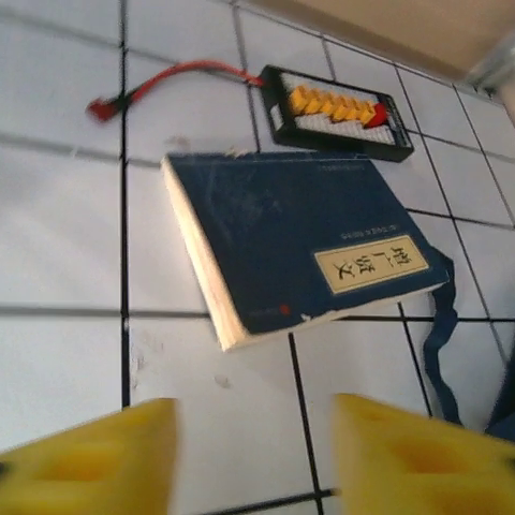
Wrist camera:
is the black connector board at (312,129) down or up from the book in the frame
up

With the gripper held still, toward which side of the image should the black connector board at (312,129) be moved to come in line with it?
left

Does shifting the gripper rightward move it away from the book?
No.

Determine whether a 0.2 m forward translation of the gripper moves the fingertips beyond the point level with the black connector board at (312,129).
No.

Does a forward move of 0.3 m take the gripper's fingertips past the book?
Yes.

